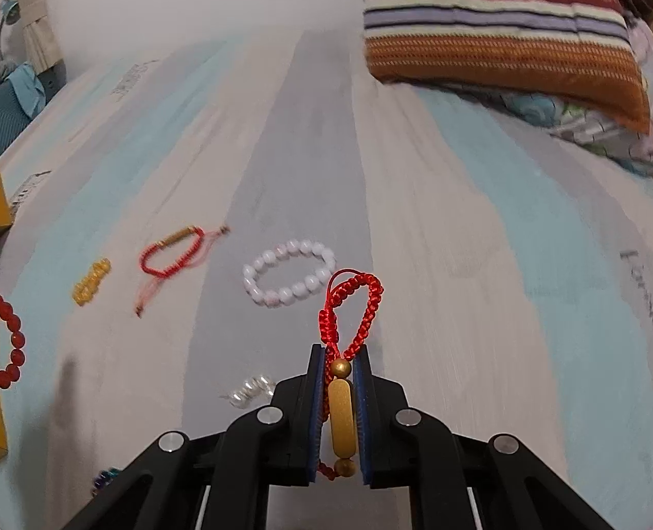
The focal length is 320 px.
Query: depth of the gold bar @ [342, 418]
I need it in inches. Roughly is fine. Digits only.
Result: 4
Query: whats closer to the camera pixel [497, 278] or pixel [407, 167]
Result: pixel [497, 278]
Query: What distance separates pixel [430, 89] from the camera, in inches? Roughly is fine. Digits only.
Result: 24
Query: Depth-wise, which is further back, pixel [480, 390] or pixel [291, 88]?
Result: pixel [291, 88]
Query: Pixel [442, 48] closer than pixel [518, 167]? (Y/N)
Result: N.
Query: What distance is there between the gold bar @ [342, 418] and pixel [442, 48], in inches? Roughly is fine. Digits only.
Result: 27
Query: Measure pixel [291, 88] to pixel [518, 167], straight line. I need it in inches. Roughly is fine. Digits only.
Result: 18
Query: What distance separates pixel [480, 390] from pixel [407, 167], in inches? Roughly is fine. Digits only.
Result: 11
